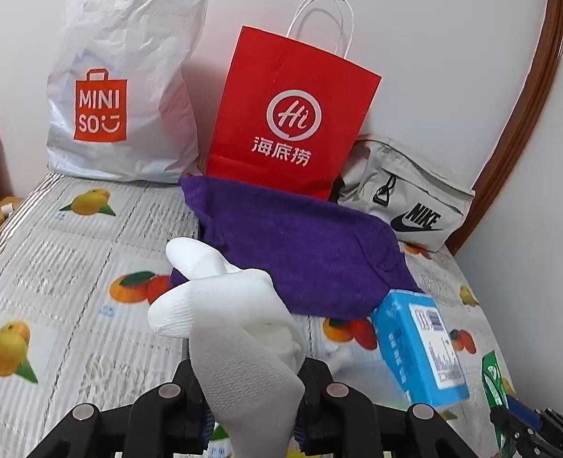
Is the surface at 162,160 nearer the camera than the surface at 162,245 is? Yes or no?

no

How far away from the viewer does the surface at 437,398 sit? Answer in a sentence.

The photo places the surface at 437,398 at a depth of 228 mm.

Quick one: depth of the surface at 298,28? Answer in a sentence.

Along the camera's viewing axis, the surface at 298,28 is 438 mm out.

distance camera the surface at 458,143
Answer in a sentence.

The surface at 458,143 is at a depth of 621 mm.

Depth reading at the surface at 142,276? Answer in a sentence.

The camera is separated from the surface at 142,276 by 285 mm.

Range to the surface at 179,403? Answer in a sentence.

The range from the camera to the surface at 179,403 is 66 mm.

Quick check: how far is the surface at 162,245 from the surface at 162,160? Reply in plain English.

Straight-line distance, the surface at 162,245 to the surface at 162,160: 141 mm.

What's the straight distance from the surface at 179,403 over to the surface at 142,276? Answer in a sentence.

From the surface at 179,403 to the surface at 142,276 it is 253 mm.

